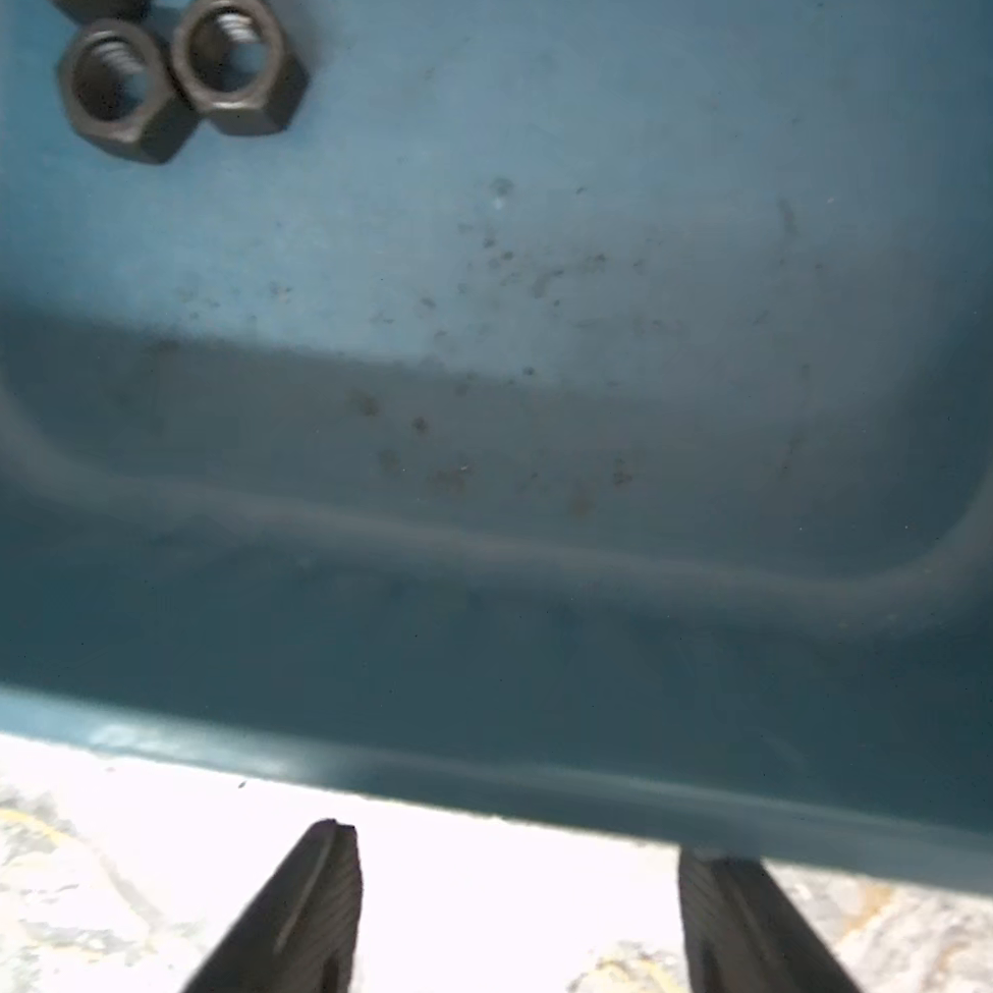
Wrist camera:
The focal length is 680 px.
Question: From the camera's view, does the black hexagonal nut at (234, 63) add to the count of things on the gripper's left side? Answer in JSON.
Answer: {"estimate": "yes"}

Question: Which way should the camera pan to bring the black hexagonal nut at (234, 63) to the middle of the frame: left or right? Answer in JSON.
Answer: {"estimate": "left"}

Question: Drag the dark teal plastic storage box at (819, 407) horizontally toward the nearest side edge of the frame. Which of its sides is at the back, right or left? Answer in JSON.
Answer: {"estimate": "left"}

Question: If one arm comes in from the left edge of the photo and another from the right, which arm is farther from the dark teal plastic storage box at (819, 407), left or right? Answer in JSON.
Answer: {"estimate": "left"}

